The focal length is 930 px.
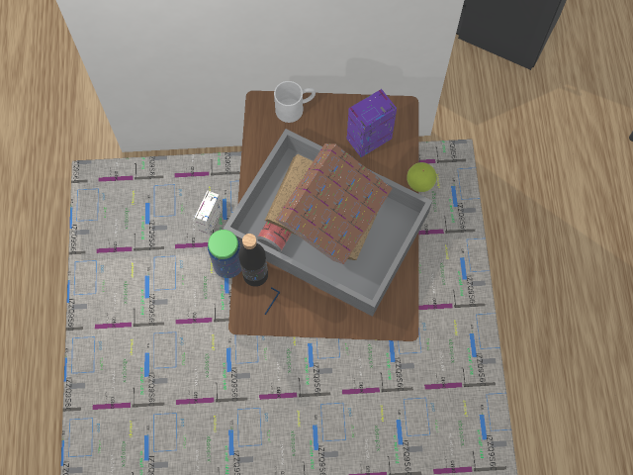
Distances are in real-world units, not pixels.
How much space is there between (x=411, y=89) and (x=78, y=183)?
41.92 inches

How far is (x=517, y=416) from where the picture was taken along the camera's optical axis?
109.40 inches

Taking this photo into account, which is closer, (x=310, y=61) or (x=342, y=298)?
(x=342, y=298)

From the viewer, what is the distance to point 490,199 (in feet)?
9.95

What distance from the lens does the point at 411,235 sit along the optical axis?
7.149ft

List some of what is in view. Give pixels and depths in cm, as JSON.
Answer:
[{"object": "jar", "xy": [225, 253], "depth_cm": 208.7}, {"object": "box", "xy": [371, 123], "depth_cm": 218.9}]

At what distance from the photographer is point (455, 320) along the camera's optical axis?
2184 millimetres

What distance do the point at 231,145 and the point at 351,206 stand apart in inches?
41.99

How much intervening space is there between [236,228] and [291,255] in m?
0.15

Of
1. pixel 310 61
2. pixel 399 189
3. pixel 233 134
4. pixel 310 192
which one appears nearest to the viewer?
pixel 310 192

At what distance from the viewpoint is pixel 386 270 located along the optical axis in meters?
2.22

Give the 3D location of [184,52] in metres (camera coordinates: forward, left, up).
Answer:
(2.558, 0.363, 0.507)

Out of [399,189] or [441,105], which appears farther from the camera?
[441,105]

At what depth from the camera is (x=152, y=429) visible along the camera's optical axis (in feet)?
6.86

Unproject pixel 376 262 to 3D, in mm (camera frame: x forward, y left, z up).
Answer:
(2230, -143, -60)

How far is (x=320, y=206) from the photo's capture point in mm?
2092

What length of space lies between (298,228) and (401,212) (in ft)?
1.06

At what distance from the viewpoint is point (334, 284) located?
213.5 cm
